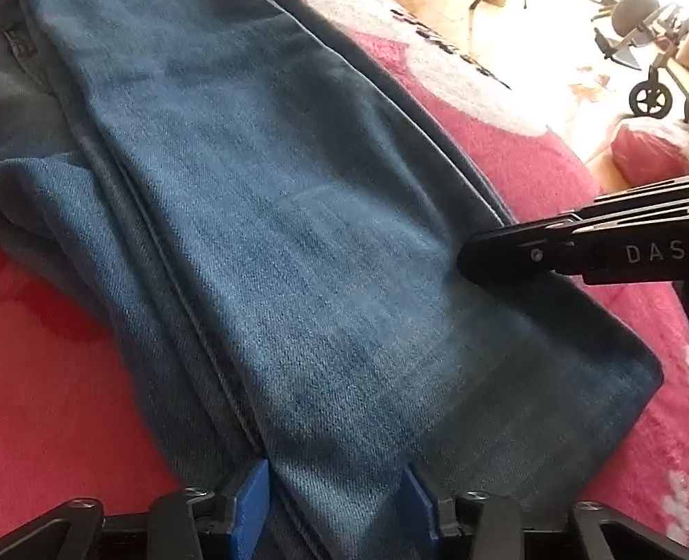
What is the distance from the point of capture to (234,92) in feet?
0.72

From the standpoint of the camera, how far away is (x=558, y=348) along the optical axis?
19.2 cm

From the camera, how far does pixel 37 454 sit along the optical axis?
5.46 inches

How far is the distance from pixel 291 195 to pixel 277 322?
5.6 cm

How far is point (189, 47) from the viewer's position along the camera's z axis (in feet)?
0.74

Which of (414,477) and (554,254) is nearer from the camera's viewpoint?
(414,477)

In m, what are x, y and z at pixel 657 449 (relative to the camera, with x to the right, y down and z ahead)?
(0.147, 0.074, 0.199)

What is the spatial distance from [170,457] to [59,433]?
42mm

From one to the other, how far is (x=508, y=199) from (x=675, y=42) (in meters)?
1.61

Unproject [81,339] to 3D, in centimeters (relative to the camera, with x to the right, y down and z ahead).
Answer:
(-9.3, 1.9, 16.5)

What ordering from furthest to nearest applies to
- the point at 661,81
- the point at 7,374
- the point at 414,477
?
the point at 661,81, the point at 7,374, the point at 414,477

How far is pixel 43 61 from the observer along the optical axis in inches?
7.42

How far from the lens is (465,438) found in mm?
160

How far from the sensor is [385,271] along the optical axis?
18.5 centimetres

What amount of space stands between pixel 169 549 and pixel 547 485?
0.444 feet

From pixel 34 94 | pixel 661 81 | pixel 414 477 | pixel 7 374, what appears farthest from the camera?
pixel 661 81

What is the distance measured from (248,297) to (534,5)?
2.13 metres

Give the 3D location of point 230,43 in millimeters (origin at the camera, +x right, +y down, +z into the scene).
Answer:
(-56, -120, 236)

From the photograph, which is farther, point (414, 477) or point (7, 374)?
point (7, 374)

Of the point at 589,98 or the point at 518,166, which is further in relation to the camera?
the point at 589,98

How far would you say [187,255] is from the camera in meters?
0.15

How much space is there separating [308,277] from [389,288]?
31 millimetres

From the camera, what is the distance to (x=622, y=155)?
4.240 ft
